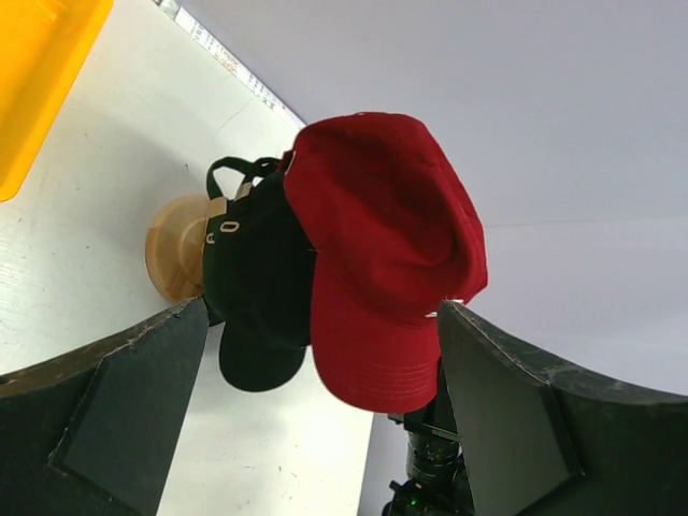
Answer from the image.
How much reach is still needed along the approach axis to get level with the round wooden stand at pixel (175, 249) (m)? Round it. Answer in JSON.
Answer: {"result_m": 0.26}
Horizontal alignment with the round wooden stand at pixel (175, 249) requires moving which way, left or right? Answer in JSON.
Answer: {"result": "left"}
